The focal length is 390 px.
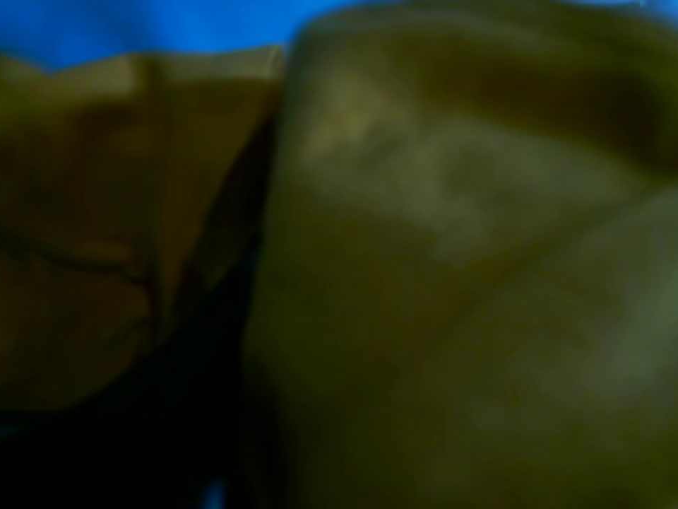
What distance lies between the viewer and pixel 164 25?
17.9 centimetres

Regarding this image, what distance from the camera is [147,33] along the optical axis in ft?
0.58

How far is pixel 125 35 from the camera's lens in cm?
17.5

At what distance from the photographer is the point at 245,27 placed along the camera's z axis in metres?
0.19

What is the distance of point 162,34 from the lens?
7.06 inches

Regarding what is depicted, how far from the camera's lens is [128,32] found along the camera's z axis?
0.17 metres
